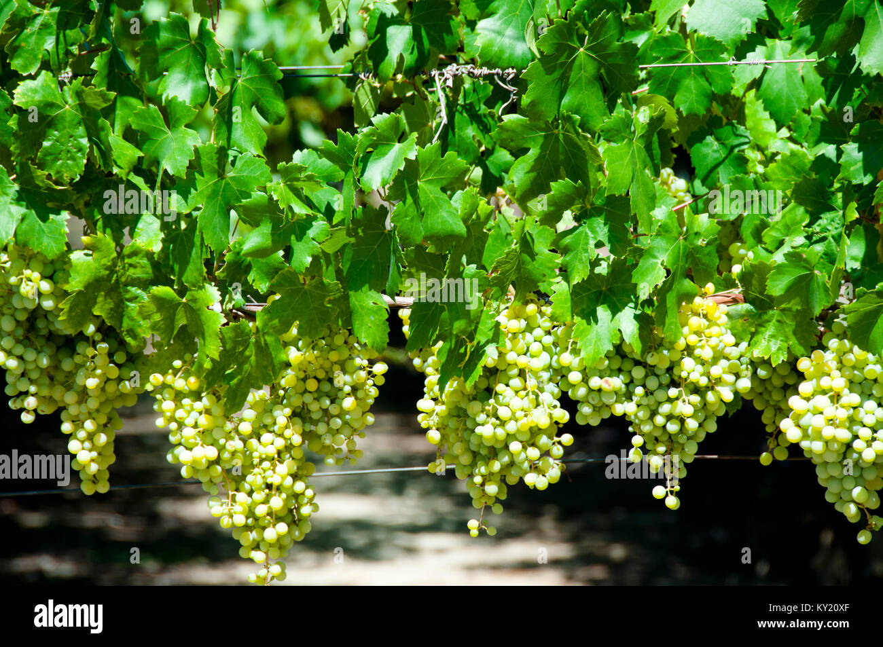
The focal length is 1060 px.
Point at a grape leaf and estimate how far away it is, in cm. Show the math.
Location: (633, 159)
Opposite edges: (629, 114), (644, 230)
Size in the image = sqrt((644 - 629)^2 + (230 - 114)^2) = 117 px
Actual size: about 10.5 cm
Depth = focal length * actual size / size in the image = 1060 * 10.5 / 117 = 95.1 cm
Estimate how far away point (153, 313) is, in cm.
101.5
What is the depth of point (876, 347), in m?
0.939
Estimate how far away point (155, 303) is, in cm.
100.1
